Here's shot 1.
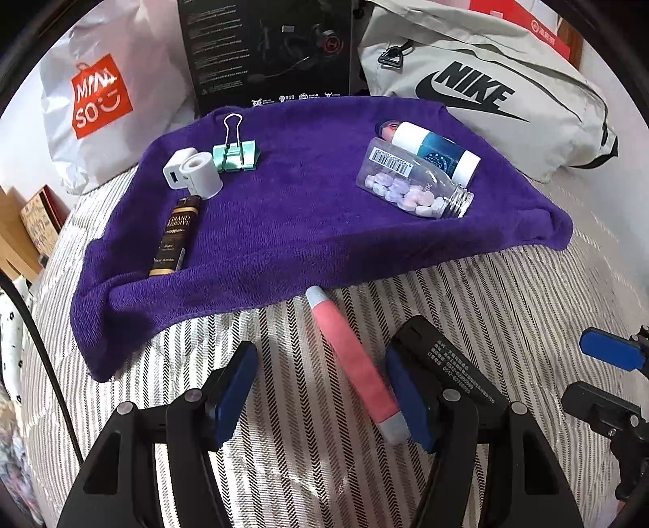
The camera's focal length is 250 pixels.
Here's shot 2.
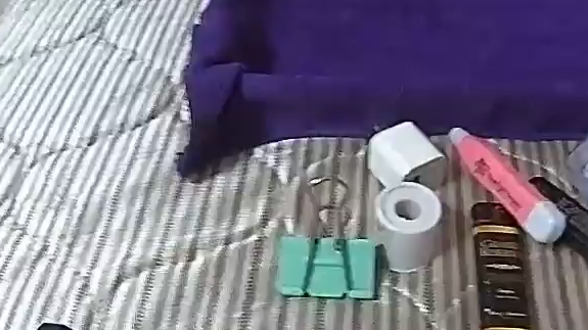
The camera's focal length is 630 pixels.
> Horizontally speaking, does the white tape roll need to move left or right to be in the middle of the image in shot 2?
left
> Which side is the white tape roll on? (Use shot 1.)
left
